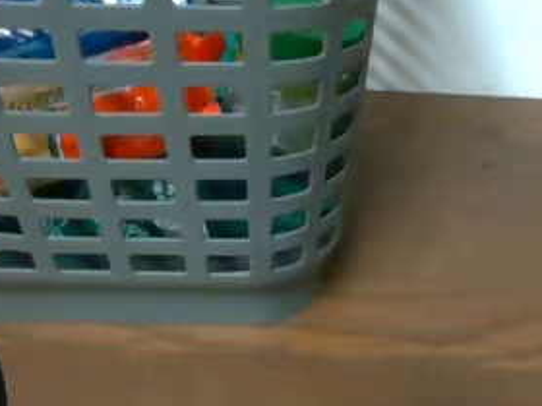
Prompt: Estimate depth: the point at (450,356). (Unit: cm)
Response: 32.3 centimeters.

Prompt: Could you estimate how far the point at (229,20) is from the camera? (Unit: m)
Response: 0.236 meters.

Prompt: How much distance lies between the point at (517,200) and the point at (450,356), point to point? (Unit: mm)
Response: 168 millimeters.

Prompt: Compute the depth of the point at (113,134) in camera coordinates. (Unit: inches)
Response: 10.7 inches.

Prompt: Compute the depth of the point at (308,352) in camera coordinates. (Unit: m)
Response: 0.333 meters.

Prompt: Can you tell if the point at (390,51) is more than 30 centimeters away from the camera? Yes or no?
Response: Yes.

